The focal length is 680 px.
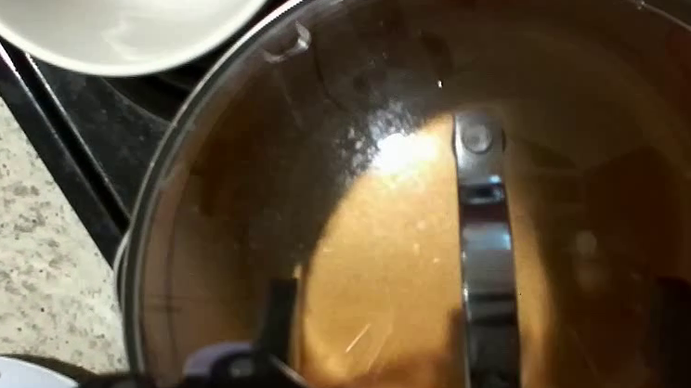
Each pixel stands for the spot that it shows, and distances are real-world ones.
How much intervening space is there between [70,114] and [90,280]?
0.116 meters

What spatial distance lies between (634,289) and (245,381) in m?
0.160

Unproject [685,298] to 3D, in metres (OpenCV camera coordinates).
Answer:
(0.072, 0.022, 0.143)

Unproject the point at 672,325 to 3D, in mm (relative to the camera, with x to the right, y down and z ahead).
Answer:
(69, 28, 143)

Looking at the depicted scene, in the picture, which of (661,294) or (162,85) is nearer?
(661,294)

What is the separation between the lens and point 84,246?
417 mm

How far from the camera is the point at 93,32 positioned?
11.12 inches

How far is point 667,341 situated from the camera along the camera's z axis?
0.482 ft

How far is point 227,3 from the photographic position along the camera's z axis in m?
0.296

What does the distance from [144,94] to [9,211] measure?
5.56 inches

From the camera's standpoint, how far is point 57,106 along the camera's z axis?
355mm

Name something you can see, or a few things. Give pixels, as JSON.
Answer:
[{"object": "metal loop handle", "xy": [487, 265]}]

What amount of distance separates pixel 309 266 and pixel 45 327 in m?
0.276

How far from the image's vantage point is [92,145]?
35.7 cm

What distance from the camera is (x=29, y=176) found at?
0.414 m

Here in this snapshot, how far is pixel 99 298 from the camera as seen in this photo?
0.421 meters
